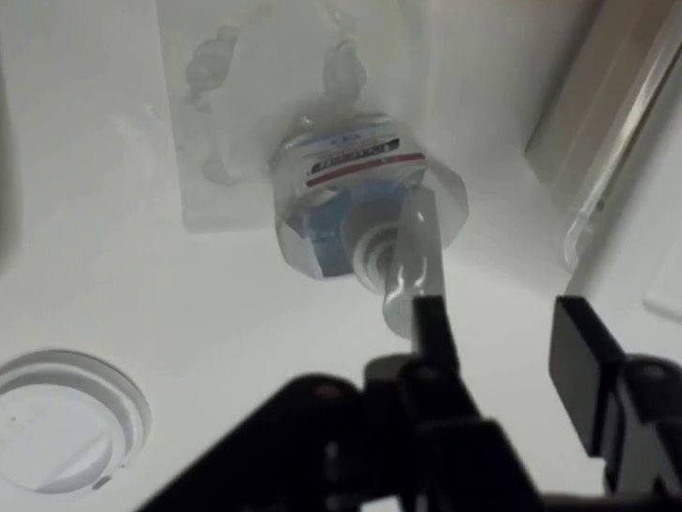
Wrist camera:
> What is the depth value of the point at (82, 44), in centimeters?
31.9
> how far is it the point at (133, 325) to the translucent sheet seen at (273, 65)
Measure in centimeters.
15.7
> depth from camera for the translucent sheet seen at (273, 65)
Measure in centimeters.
33.1
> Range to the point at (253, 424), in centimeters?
11.1
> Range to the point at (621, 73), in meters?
0.290
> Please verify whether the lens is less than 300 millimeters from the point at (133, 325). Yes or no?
no
